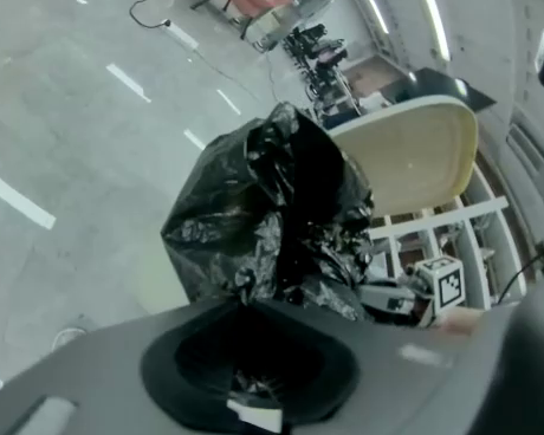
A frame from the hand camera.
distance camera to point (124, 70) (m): 0.355
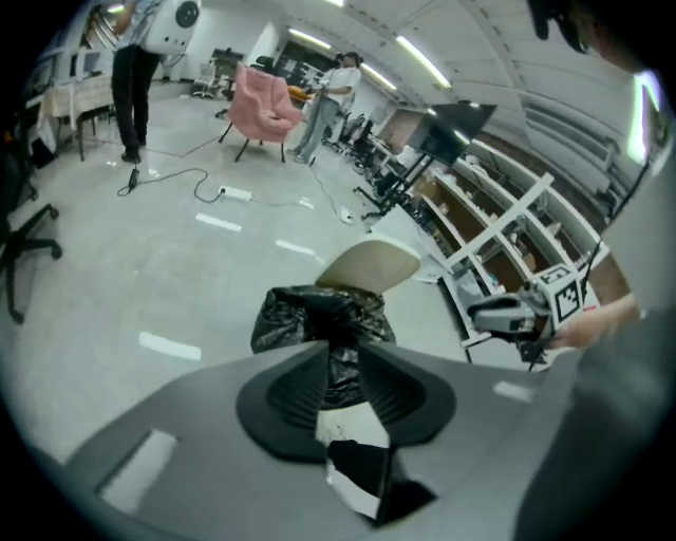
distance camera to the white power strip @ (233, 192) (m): 0.926
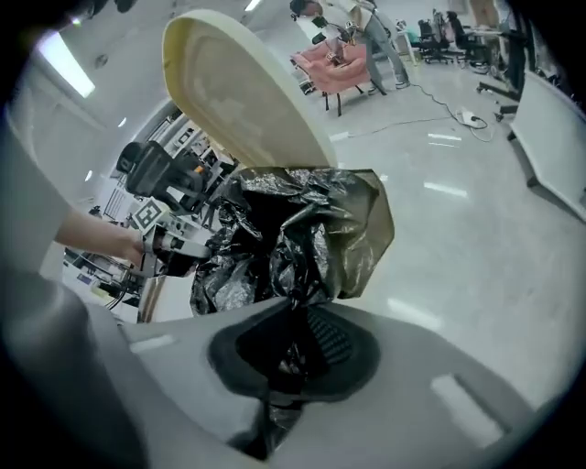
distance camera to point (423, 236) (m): 0.383
